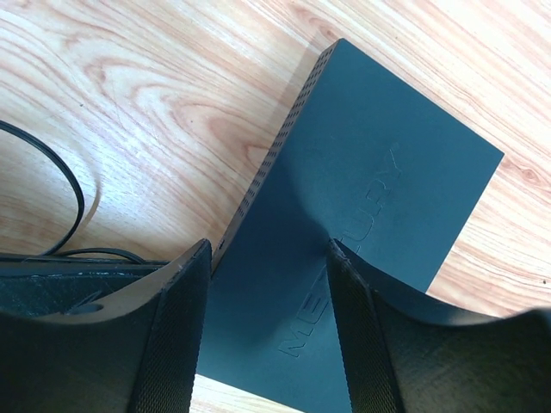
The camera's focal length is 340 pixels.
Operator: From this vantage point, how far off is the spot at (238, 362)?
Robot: About 149 millimeters.
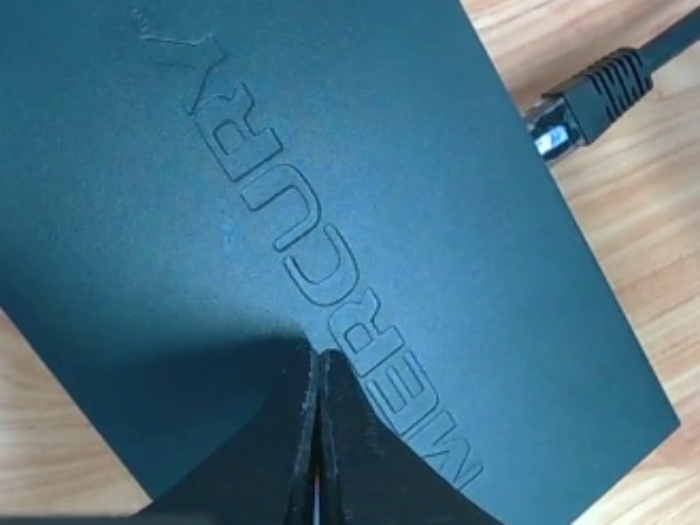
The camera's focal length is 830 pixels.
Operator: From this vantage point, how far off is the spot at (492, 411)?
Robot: About 167 millimeters.
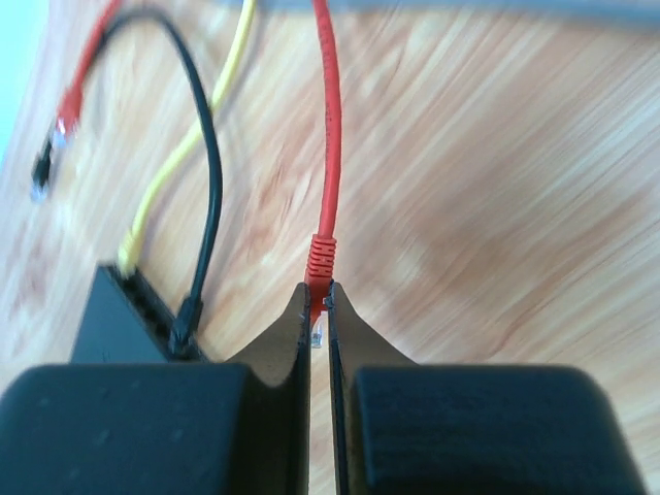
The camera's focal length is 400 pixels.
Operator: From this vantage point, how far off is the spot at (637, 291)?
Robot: About 121 millimeters.
